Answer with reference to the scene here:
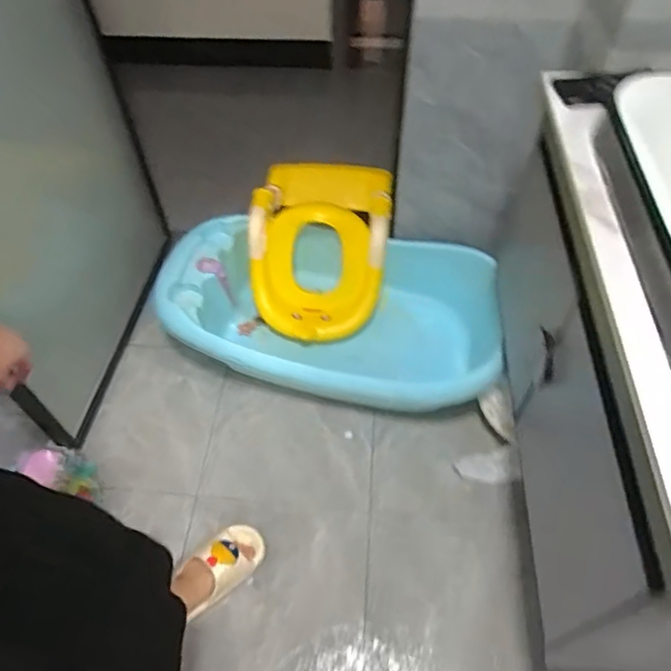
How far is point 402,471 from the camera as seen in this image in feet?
4.306

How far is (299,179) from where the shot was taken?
1.643 metres

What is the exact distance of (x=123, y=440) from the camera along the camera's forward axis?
1390mm

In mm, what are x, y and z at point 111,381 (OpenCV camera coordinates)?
(-605, 123, 1480)

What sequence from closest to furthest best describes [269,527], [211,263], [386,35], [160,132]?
[269,527], [211,263], [160,132], [386,35]

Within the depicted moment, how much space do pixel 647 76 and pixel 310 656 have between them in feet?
3.844

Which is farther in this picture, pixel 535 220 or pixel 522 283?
pixel 522 283

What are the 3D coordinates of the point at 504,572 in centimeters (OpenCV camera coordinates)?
(34.6, 48.4, 115.8)

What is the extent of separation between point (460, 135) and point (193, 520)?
1.075 m

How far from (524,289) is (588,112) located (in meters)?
0.733

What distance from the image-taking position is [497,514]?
124.1 cm

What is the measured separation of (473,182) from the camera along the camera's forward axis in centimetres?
134.2

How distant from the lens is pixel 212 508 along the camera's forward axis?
4.183ft

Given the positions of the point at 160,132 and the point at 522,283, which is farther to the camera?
the point at 160,132

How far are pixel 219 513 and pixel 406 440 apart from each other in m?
0.470

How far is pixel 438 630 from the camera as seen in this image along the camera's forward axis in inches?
44.19

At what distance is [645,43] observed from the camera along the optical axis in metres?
0.855

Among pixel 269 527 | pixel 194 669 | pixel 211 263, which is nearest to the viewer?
pixel 194 669

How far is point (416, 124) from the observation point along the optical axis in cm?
127.8

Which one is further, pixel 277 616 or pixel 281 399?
pixel 281 399

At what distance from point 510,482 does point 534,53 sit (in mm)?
904

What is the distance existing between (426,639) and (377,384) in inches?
20.31

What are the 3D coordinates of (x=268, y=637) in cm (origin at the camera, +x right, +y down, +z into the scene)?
(-13.5, 60.7, 113.8)
